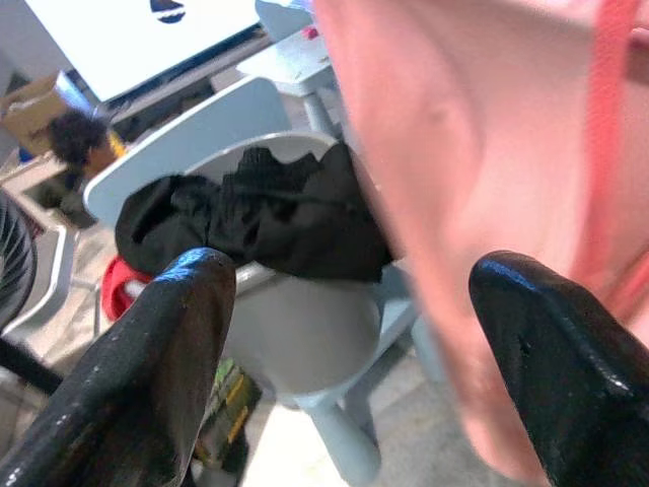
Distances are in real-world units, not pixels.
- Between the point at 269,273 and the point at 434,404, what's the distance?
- 650 mm.
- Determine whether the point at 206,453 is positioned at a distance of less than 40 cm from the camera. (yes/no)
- No.
